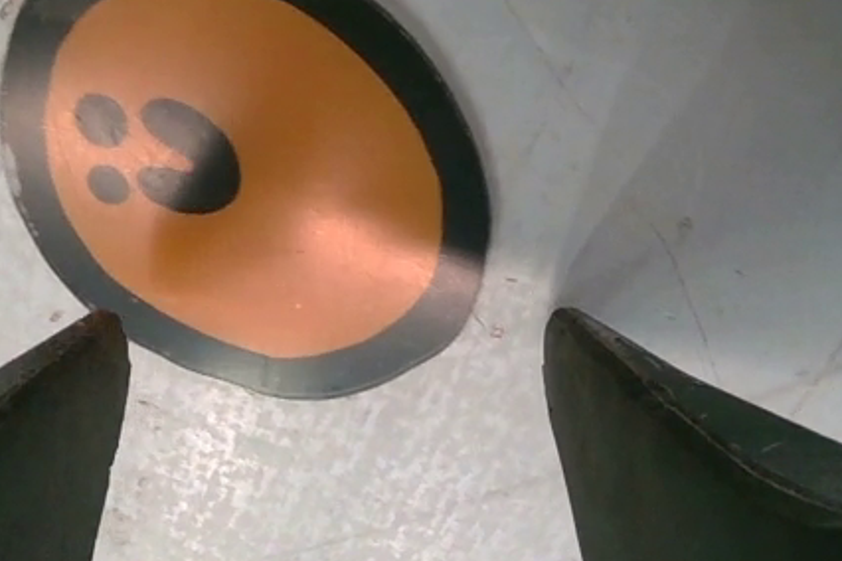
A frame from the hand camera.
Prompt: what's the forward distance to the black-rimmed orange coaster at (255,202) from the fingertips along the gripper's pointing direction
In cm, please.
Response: 1.5

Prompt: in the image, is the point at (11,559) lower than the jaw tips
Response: yes

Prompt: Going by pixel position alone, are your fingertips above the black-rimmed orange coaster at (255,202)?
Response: no

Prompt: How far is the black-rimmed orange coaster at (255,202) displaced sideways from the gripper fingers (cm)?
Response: left by 1.3

